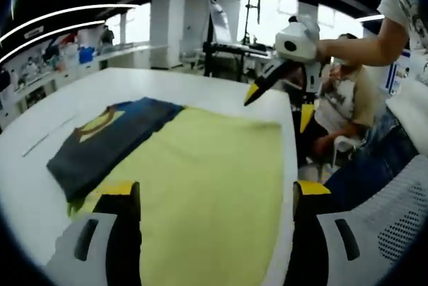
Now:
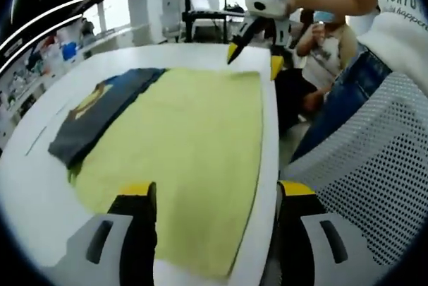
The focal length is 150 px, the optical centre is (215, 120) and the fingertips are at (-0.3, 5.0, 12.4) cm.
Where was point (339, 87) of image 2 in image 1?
[365, 157]
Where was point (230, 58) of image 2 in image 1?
[249, 99]
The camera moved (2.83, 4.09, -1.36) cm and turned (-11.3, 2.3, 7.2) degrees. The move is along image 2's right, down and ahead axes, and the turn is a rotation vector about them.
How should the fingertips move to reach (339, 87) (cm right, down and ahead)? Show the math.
Match in image 1: (365, 157)
Lens distortion: too large to triangulate
Estimated depth ≈ 13.8 cm
Right of the camera ≈ 15.8 cm
Down from the camera ≈ -4.2 cm
From the fingertips = (right, down, depth) - fingertips = (15.8, -4.2, 13.8) - (-0.3, 5.0, 12.4) = (16.1, -9.2, 1.4) cm
If I closed now, would that point be between the fingertips? no
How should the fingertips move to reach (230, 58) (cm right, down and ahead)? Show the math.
Match in image 1: (249, 99)
Lens distortion: small
Without the rotation = (249, 99) rotated by (11.3, -2.3, -7.2) degrees = (239, 64)
Parallax in x = 239 - 230 = 9 px, too small to triangulate
Estimated depth ≈ 31.2 cm
Right of the camera ≈ 3.5 cm
Down from the camera ≈ -13.8 cm
From the fingertips = (right, down, depth) - fingertips = (3.5, -13.8, 31.2) - (-0.3, 5.0, 12.4) = (3.8, -18.8, 18.8) cm
If I closed now, would that point be between the fingertips? no
